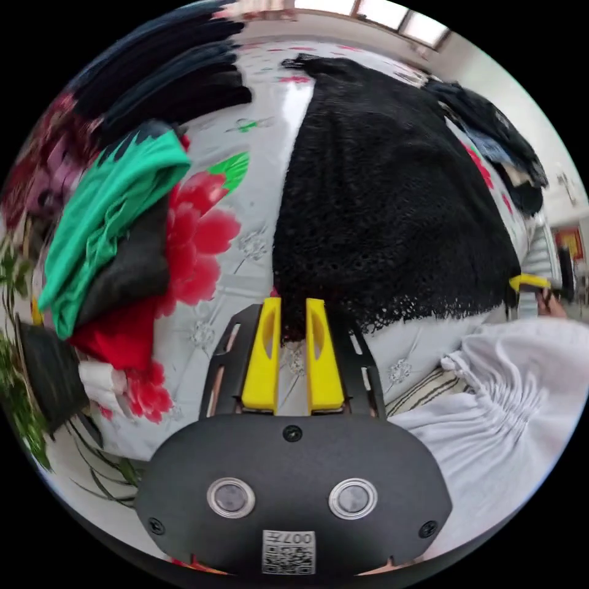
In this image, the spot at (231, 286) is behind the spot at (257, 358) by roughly 9.0 centimetres.
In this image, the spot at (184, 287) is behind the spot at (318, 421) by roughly 11.6 centimetres.
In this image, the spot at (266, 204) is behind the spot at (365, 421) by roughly 12.4 centimetres.
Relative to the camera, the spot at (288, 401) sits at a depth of 16.2 centimetres.
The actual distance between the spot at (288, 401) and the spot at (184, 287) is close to 16.4 centimetres.
